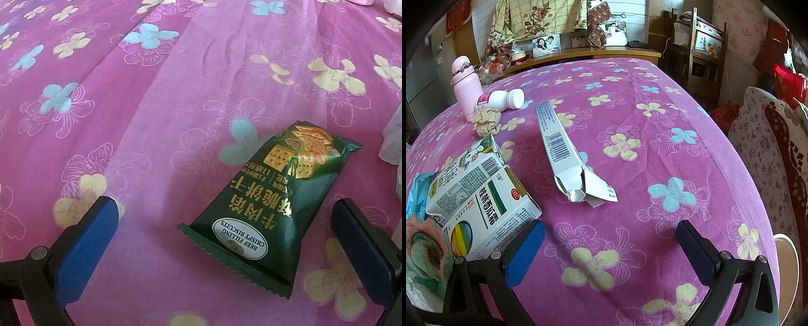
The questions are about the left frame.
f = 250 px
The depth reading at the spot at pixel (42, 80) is 17.7 cm.
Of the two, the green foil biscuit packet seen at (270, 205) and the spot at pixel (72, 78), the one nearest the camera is the green foil biscuit packet seen at (270, 205).
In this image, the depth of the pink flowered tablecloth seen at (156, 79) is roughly 16.2 cm.
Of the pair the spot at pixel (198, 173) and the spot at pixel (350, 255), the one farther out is the spot at pixel (198, 173).
